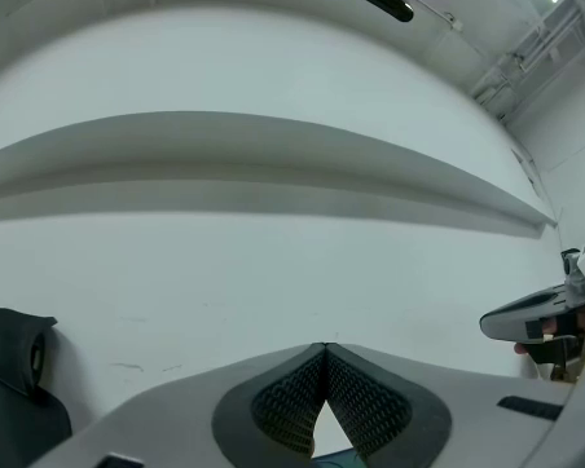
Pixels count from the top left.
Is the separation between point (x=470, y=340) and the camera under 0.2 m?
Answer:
no
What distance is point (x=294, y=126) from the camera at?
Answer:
0.430 m
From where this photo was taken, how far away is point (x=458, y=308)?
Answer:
0.490 m
